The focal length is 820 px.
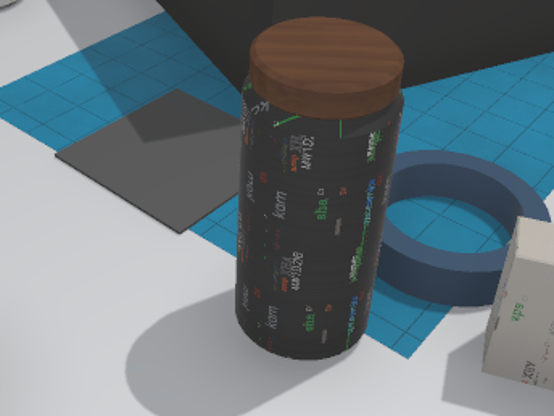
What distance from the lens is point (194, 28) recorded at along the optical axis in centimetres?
61.9

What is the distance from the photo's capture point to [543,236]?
35.6 centimetres

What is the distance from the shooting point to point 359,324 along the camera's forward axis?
385 mm

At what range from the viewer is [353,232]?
0.34 metres

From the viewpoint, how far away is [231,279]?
1.406 feet

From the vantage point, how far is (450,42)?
0.58 m

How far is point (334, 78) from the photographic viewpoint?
11.80 inches

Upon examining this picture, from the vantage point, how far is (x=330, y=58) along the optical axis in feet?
1.02
